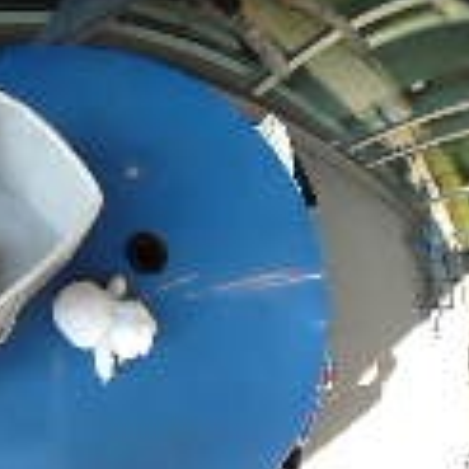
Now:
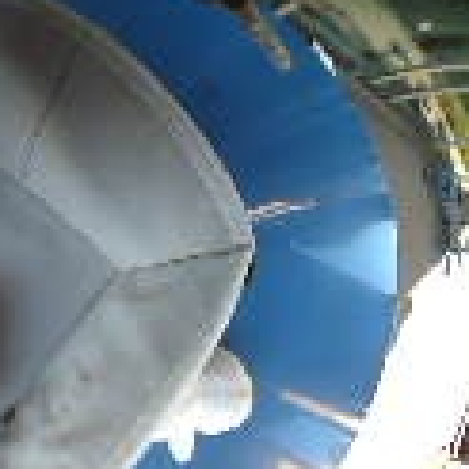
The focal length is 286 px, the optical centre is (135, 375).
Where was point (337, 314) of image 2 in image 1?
[254, 309]
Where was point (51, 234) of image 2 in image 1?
[37, 227]
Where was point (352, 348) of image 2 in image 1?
[277, 342]
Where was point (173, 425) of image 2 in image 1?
[89, 325]
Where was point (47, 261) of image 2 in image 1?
[32, 240]
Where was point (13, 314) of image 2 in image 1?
[8, 265]
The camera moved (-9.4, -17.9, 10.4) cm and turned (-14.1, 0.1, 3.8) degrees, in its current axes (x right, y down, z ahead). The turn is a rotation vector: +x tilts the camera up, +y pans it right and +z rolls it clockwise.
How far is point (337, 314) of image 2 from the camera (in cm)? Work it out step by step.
Match in image 1: (254, 309)
Lens distortion: too large to triangulate
Estimated depth ~ 38.8 cm
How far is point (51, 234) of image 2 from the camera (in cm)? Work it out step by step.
Match in image 1: (37, 227)
Lens distortion: too large to triangulate
Estimated depth ~ 20.8 cm
